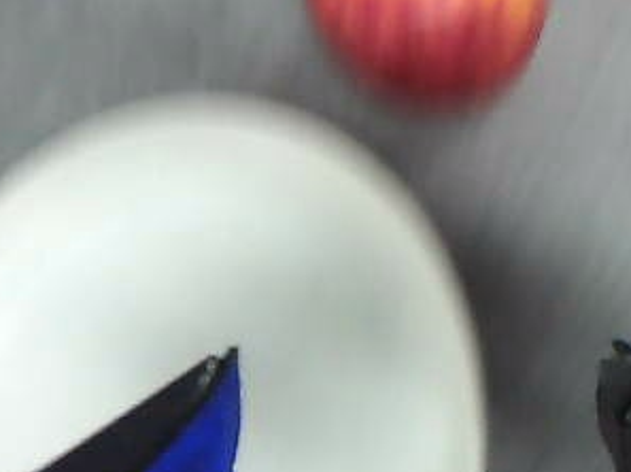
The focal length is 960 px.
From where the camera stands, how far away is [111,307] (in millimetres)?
335

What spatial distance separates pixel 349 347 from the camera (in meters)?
0.304

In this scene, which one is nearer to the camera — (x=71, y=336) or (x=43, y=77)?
(x=71, y=336)

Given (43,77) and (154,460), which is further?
(43,77)

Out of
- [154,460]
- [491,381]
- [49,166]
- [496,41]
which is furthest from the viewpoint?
[49,166]

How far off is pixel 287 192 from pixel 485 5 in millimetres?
90

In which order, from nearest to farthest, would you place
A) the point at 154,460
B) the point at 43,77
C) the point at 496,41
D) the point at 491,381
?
the point at 154,460
the point at 496,41
the point at 491,381
the point at 43,77

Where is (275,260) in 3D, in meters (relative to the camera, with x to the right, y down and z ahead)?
(-0.013, 0.008, 0.317)

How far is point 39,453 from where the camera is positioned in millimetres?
336

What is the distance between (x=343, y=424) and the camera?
0.980 feet

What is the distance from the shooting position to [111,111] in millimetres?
368

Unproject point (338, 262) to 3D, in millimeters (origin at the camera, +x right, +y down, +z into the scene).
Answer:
(7, 8, 307)

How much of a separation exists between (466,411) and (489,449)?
2.2cm

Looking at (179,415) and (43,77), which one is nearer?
(179,415)

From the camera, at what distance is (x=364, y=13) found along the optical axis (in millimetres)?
267

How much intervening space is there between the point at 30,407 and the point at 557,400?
0.573 feet

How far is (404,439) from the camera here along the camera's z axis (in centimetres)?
28.6

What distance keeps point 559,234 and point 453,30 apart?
0.075 metres

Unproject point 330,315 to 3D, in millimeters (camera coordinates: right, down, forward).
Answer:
(5, 25, 310)

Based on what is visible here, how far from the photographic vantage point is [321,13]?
278 mm

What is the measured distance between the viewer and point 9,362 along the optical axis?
34.1 centimetres

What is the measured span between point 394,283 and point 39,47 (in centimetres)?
18.2

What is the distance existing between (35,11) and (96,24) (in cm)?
2.9
